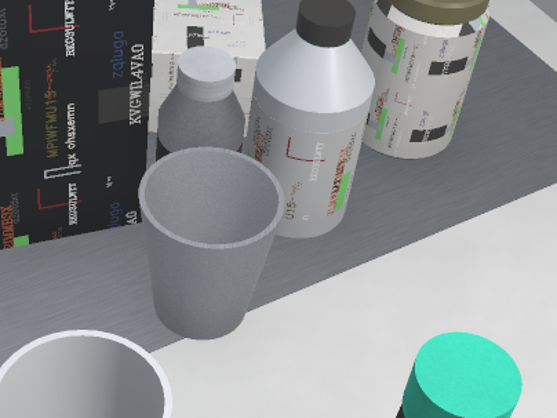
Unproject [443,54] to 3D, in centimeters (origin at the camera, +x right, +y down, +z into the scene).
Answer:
(9.6, -9.0, 65.8)

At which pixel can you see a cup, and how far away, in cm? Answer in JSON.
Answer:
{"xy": [207, 213], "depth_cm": 60.3}

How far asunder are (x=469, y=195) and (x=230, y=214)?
0.591 ft

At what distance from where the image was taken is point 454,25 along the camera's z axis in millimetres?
651

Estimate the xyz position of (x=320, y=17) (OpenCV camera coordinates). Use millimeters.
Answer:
(22, -99, 582)

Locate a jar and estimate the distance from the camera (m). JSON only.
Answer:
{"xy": [423, 47], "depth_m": 0.655}

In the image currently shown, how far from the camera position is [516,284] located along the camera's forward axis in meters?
0.655

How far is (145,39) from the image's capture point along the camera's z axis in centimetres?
56.0

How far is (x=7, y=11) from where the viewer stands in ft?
1.701

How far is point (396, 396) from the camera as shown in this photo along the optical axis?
585 mm

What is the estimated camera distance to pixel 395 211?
27.01 inches

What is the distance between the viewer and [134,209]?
25.26 inches

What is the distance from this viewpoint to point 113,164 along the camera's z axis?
24.06 inches
